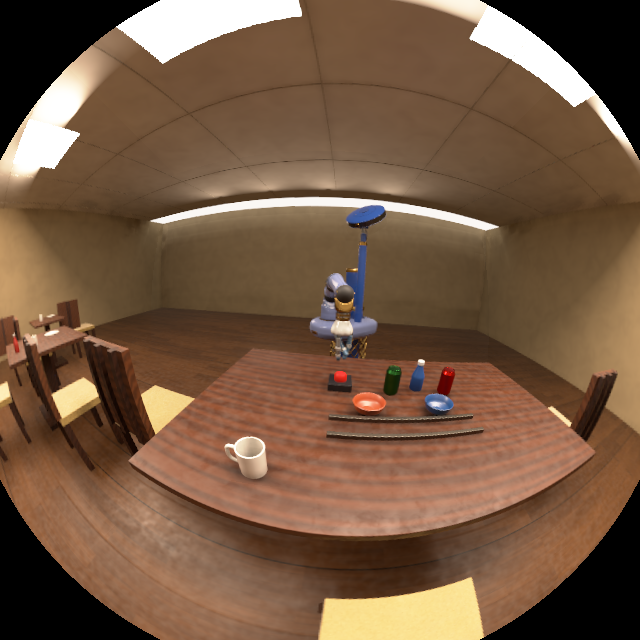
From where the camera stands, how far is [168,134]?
143.2cm

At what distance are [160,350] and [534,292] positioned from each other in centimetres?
717.9

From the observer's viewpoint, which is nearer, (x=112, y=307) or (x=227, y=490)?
(x=227, y=490)

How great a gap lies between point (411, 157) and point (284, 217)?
378.2cm

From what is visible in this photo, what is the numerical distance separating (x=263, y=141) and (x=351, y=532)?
3.38 meters

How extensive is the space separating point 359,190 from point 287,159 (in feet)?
5.80

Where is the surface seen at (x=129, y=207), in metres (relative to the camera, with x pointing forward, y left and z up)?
(3.365, 4.793, 2.830)

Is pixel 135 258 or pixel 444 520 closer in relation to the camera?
pixel 444 520

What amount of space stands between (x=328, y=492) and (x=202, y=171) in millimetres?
4235

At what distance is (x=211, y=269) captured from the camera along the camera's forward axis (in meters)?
5.77

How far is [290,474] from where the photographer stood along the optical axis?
44.2cm

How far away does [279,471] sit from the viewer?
0.45 metres

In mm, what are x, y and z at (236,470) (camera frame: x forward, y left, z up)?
(428, 213, -384)

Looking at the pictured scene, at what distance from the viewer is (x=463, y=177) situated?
2324 mm

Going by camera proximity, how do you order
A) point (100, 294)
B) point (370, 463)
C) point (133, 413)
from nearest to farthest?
point (370, 463), point (133, 413), point (100, 294)

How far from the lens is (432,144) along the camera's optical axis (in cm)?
176.2

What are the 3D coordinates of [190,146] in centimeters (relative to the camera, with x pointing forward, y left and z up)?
(184.9, 174.1, 233.3)

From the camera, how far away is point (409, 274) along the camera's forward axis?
5200 mm

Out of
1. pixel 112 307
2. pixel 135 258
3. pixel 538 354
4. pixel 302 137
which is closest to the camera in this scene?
pixel 302 137

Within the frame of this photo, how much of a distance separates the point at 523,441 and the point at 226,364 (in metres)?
2.97

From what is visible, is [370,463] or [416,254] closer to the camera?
[370,463]

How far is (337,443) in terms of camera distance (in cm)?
56.7

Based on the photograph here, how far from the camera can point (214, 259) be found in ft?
18.67
